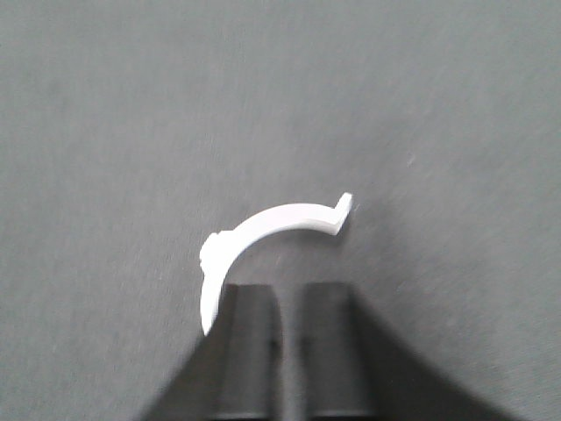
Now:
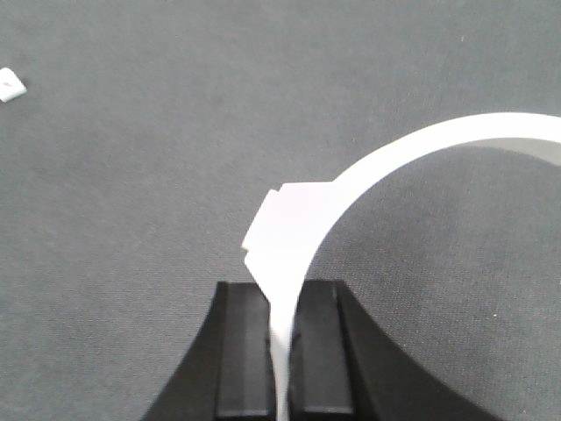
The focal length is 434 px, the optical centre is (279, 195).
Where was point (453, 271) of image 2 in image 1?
[321, 178]
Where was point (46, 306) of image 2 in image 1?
out of view
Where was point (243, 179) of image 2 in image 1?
[105, 153]
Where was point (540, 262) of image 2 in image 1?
[396, 147]
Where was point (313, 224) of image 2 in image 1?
moved
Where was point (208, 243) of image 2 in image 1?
[78, 223]
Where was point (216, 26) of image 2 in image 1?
[55, 21]
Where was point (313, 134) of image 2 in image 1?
[169, 94]
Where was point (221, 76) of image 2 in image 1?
[67, 65]
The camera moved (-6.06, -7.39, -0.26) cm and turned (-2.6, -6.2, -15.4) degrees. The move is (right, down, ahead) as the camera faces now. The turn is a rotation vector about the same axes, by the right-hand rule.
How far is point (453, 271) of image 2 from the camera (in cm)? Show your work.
In image 1: (321, 178)
Lens distortion: small
Without the rotation = (321, 178) rotated by (2.6, 6.2, 15.4) degrees = (374, 176)
Shift in y = 176 - 271 = -95 px
Pixels from centre = 176 - 195 = -19 px
Depth = (focal length × move down - pixels from centre × move ahead) / shift = (434 × (-7.39) - (-19) × (-0.26)) / (-95) = (-3207.26 - 4.94) / (-95) = -3212.2 / (-95) = 33.8 cm
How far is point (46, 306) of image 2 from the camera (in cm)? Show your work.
In image 1: out of view, so can't triangulate
Estimated depth ≈ 36.2 cm
